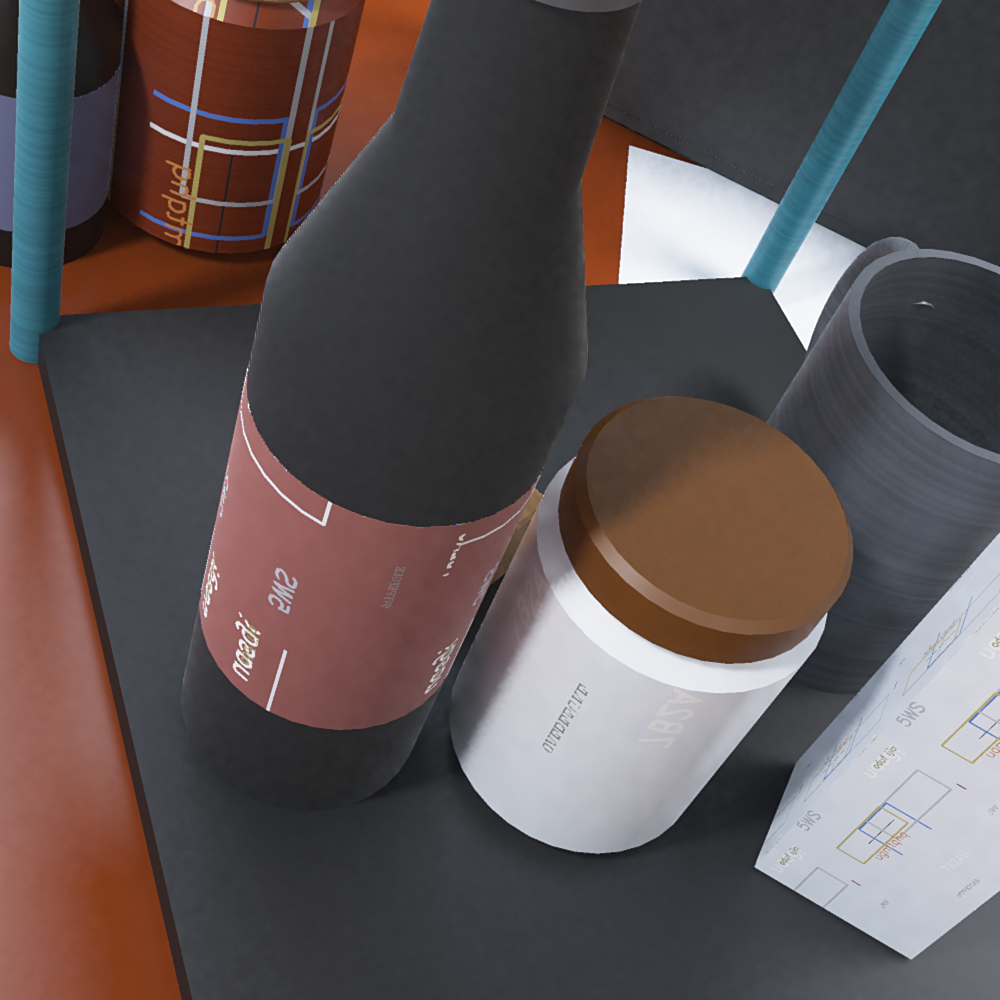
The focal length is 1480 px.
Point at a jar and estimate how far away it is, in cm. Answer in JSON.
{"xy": [647, 621], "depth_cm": 29.4}
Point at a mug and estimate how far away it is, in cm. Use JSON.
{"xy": [893, 451], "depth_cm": 35.2}
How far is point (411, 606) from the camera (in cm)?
28.9
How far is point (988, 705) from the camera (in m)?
0.305
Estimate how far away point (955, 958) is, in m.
0.378
